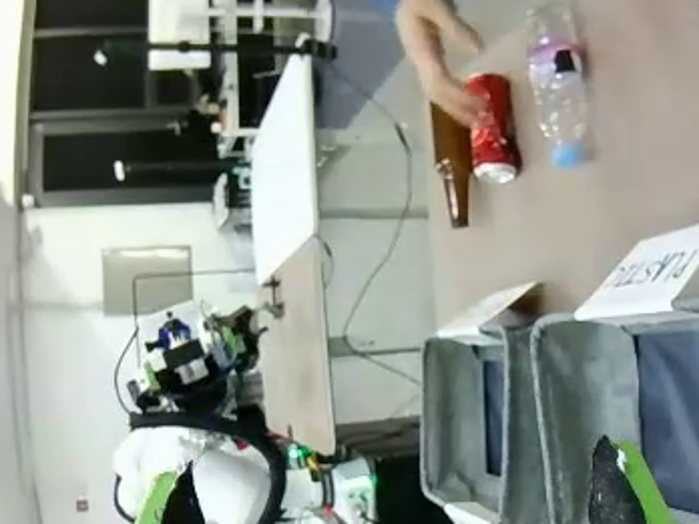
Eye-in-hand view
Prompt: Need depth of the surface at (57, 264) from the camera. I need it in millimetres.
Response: Along the camera's viewing axis, the surface at (57, 264) is 4734 millimetres out.

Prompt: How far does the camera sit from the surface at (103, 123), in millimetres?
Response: The surface at (103, 123) appears at a camera distance of 4818 millimetres.

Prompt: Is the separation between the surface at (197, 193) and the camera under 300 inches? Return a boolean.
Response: True

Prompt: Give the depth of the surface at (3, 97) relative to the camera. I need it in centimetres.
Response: Relative to the camera, the surface at (3, 97) sits at a depth of 437.3 centimetres.

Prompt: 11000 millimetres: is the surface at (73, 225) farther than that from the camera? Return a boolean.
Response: False

